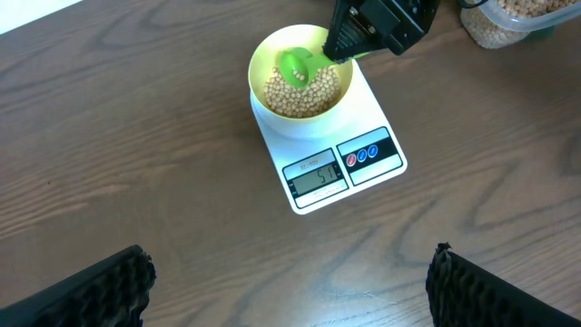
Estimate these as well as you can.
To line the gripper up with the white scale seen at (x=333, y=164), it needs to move 5.0 centimeters to the right.
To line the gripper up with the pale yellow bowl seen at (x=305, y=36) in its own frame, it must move 5.4 centimeters up.
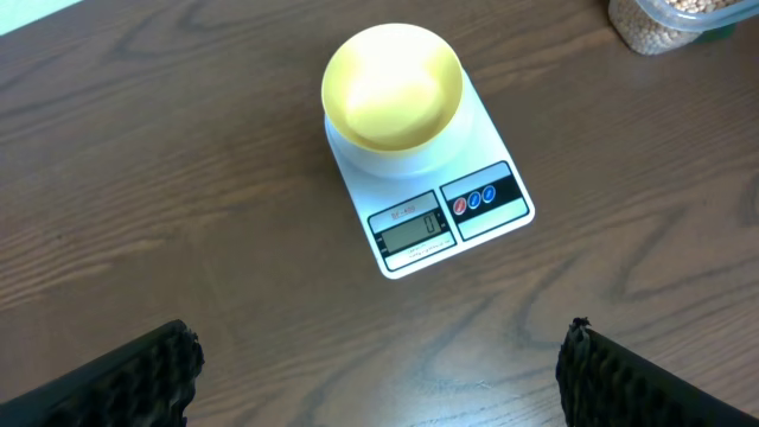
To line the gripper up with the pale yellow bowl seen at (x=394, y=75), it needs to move 1.1 centimeters to the right.
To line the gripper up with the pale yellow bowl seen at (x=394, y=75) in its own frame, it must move 2.9 centimeters up.
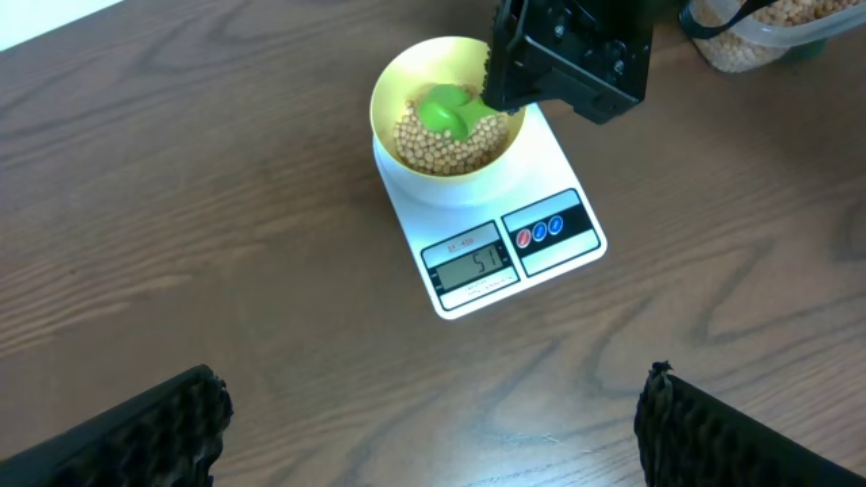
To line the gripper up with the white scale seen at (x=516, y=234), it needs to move 6.6 centimeters to the right.
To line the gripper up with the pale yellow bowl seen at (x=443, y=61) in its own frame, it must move 4.8 centimeters up.
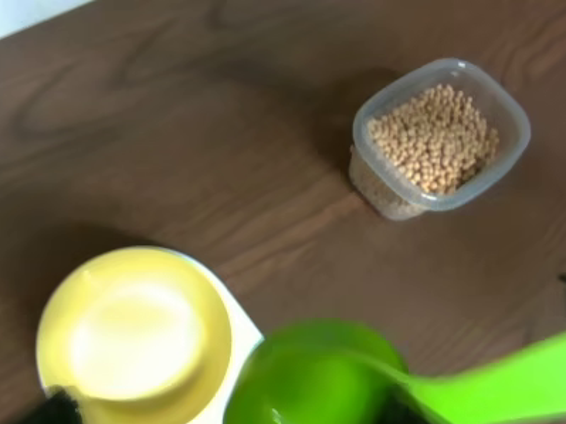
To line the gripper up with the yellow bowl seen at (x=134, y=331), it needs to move 6.7 centimeters to the left.
